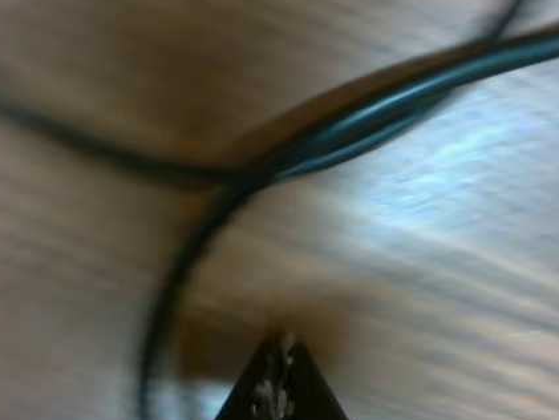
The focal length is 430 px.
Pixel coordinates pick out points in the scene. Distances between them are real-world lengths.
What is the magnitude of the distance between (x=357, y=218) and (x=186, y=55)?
0.05 metres

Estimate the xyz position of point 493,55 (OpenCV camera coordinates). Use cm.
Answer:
(4.2, -3.0, 8.3)

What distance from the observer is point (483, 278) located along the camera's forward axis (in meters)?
0.09

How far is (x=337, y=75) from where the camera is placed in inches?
3.38

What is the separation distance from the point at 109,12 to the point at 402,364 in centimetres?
9.7

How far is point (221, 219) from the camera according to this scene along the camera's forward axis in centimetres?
9.2

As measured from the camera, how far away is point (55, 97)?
8.9 centimetres

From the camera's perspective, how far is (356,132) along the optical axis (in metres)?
0.09

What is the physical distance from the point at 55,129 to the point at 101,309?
1.58 inches

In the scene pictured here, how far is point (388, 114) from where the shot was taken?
3.41 inches

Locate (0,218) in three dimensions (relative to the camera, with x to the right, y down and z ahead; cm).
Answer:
(-6.1, 0.2, 9.5)

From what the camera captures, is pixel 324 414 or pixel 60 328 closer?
pixel 324 414

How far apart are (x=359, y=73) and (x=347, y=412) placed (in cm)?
7.5

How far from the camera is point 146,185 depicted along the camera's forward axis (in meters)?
0.09

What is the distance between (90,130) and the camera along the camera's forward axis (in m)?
0.09

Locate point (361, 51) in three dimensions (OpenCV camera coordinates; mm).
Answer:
(16, -31, 85)

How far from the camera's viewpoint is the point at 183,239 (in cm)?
9.3

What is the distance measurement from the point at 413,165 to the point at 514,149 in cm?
2.1

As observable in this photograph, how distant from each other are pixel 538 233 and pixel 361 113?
4.5 centimetres

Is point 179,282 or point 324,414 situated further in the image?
point 179,282

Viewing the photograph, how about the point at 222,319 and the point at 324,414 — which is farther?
the point at 222,319
